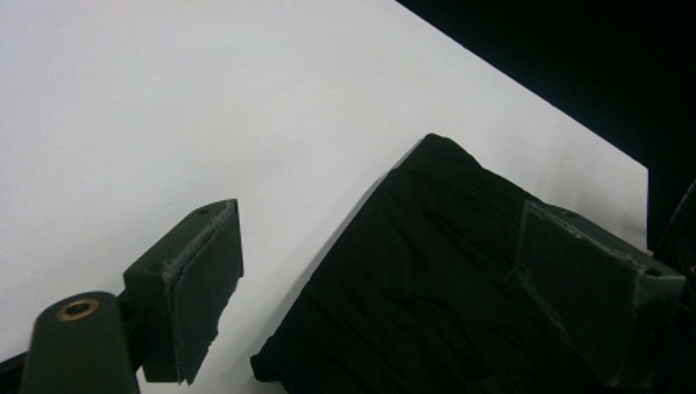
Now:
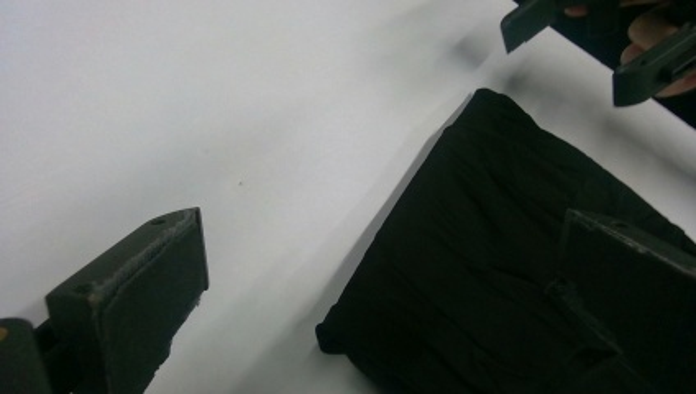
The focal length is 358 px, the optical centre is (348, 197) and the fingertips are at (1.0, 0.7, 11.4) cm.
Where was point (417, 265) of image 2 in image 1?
[349, 298]
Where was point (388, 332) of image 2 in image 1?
[316, 360]
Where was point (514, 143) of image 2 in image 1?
[455, 183]
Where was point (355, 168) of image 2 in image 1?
[302, 211]
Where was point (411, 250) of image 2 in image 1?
[344, 285]
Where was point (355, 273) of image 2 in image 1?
[291, 308]
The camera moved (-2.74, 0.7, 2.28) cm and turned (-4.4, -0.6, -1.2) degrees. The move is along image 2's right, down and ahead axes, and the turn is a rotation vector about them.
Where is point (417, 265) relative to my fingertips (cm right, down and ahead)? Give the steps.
In image 1: (349, 298)
Lens distortion: small
With the camera's turn undone = (349, 298) rotated by (4.4, 0.6, 1.2) degrees = (351, 269)
Disparity in x = 351 - 417 = -66 px
Pixels from centre = 351 - 348 = 3 px
Depth = (focal length * move right - pixels from centre * move ahead) / disparity = (358 * (-2.74) - 3 * 2.28) / (-66) = (-980.92 - 6.84) / (-66) = -987.76 / (-66) = 15.0 cm
Right of the camera = (x - centre x) * depth / focal length = (417 - 348) * 15.0 / 358 = 2.9 cm
Down from the camera = (y - centre y) * depth / focal length = (265 - 197) * 15.0 / 358 = 2.8 cm
Offset = (right, down, depth) - fingertips = (2.9, 2.8, 15.0) - (1.0, 0.7, 11.4) = (1.9, 2.1, 3.6) cm
Between the fingers? no
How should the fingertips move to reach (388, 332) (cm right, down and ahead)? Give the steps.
In image 1: (316, 360)
Lens distortion: small
With the camera's turn undone = (316, 360) rotated by (4.4, 0.6, 1.2) degrees = (318, 327)
Disparity in x = 318 - 388 = -70 px
Pixels from centre = 318 - 348 = -30 px
Depth = (focal length * move right - pixels from centre * move ahead) / disparity = (358 * (-2.74) - (-30) * 2.28) / (-70) = (-980.92 - (-68.4)) / (-70) = -912.52 / (-70) = 13.0 cm
Right of the camera = (x - centre x) * depth / focal length = (388 - 348) * 13.0 / 358 = 1.5 cm
Down from the camera = (y - centre y) * depth / focal length = (332 - 197) * 13.0 / 358 = 4.9 cm
Offset = (right, down, depth) - fingertips = (1.5, 4.9, 13.0) - (1.0, 0.7, 11.4) = (0.5, 4.2, 1.6) cm
Between the fingers? no
